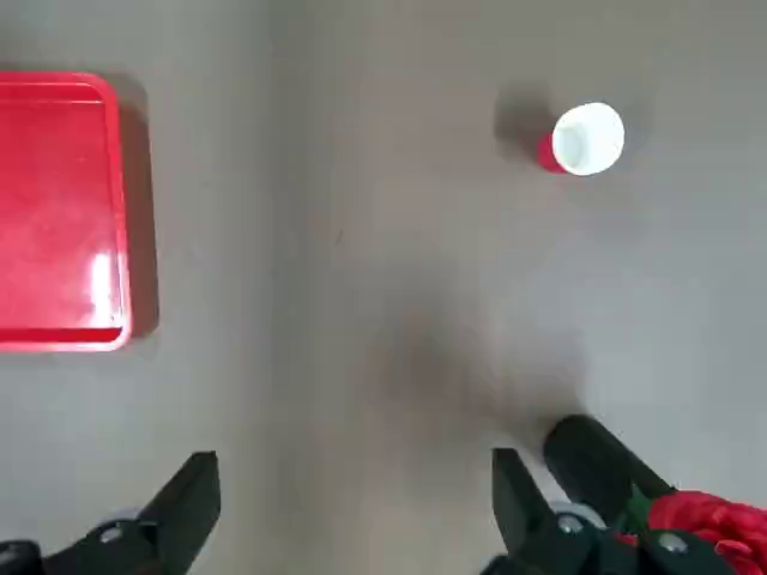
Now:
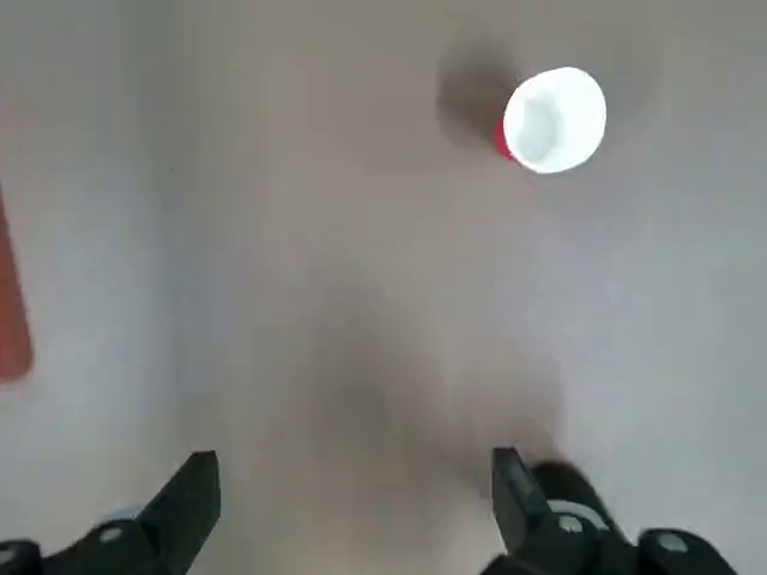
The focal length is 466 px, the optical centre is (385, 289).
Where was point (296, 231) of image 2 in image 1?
[381, 220]
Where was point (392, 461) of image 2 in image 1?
[446, 414]
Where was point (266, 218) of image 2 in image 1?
[359, 209]
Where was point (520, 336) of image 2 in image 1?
[552, 309]
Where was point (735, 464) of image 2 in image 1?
[721, 421]
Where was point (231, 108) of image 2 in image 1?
[339, 124]
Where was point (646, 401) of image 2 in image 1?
[651, 367]
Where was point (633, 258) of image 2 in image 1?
[639, 250]
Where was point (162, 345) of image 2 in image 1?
[264, 309]
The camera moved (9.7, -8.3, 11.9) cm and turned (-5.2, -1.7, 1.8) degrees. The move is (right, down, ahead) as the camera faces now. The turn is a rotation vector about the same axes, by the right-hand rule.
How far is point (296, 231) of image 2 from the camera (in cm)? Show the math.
Match in image 1: (381, 220)
Lens distortion: small
With the camera's turn undone = (381, 220) rotated by (5.2, 1.7, -1.8) degrees = (392, 176)
Shift in x = 392 - 296 = 96 px
Pixels from centre = 392 - 385 = 7 px
Depth = (focal length × move right - pixels from centre × move ahead) / shift = (466 × 9.7 - 7 × 11.9) / 96 = (4520.2 - 83.3) / 96 = 4436.9 / 96 = 46.2 cm
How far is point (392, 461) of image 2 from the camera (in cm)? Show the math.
Match in image 1: (446, 414)
Lens distortion: small
With the camera's turn undone = (446, 414) rotated by (5.2, 1.7, -1.8) degrees = (462, 368)
Shift in y = 368 - 461 = -93 px
Pixels from centre = 368 - 289 = 79 px
Depth = (focal length × move down - pixels from centre × move ahead) / shift = (466 × (-8.3) - 79 × 11.9) / (-93) = (-3867.8 - 940.1) / (-93) = -4807.9 / (-93) = 51.7 cm
